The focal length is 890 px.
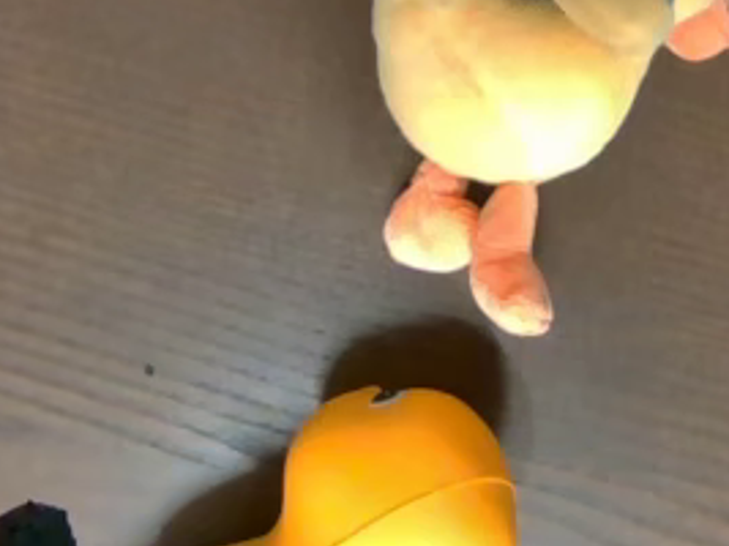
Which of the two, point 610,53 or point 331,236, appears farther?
point 331,236

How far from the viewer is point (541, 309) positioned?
8.91 inches

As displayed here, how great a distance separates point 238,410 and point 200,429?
0.042ft

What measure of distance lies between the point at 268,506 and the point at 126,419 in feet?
0.165

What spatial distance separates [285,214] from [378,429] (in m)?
0.078

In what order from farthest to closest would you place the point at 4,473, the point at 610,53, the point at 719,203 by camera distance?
the point at 4,473, the point at 719,203, the point at 610,53

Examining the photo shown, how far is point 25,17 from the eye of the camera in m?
0.274

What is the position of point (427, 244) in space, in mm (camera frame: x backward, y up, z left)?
(-255, 8, -19)

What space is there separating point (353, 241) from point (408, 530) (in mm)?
94

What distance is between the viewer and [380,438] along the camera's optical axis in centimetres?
22.5

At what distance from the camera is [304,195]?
0.272 meters

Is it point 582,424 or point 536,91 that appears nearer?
point 536,91

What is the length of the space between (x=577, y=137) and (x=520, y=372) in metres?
0.089

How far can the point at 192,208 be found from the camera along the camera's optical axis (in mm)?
275

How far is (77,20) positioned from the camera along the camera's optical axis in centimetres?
27.3

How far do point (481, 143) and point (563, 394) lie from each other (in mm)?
96

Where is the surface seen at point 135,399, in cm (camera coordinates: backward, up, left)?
(-28.1, -3.8, 6.8)

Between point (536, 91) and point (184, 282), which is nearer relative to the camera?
point (536, 91)

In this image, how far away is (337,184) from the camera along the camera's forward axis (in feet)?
0.890

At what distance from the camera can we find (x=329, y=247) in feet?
0.896

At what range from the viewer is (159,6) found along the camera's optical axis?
0.890 ft

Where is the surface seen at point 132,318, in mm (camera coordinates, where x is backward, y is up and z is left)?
(-279, -13, 69)

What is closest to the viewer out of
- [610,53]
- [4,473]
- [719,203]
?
[610,53]
